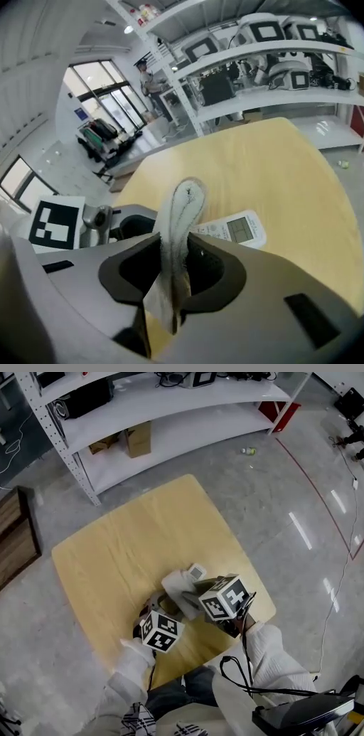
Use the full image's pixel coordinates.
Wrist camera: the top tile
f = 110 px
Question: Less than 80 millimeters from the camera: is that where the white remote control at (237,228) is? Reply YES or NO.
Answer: NO.

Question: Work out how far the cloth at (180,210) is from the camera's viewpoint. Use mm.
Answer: About 99 millimeters.

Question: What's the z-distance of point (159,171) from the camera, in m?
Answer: About 0.36 meters.

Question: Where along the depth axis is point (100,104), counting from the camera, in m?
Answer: About 3.06 meters.

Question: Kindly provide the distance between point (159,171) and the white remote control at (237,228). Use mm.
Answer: About 292 millimeters.

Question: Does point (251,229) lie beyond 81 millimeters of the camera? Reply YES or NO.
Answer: YES.

